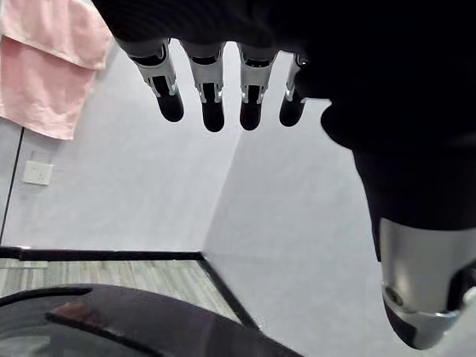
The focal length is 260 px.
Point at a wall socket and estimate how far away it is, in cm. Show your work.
Location: (36, 174)
Endpoints: (35, 184), (39, 162)
Size in the image = √((39 − 35)² + (184 − 162)²) = 22 px
Actual size ≈ 8.4 cm
Depth = focal length × actual size / size in the image = 260 × 8.4 / 22 = 99.3 cm
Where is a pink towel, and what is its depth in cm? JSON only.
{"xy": [43, 50], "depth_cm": 82.2}
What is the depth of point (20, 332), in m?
0.10
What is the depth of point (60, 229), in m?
1.01
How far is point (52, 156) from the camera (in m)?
0.93
